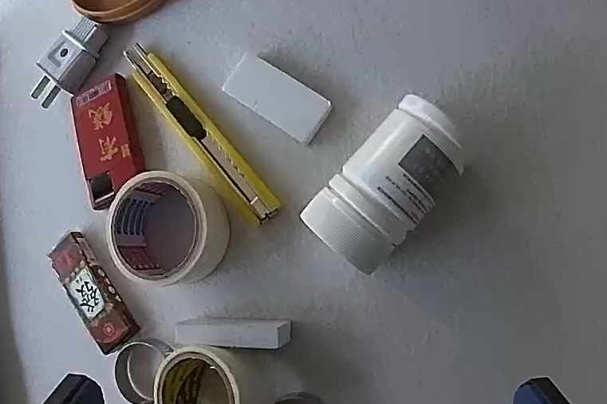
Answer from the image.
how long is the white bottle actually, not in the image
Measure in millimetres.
Roughly 68 mm.
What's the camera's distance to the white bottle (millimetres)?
Roughly 184 mm.
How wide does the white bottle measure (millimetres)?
Roughly 38 mm.
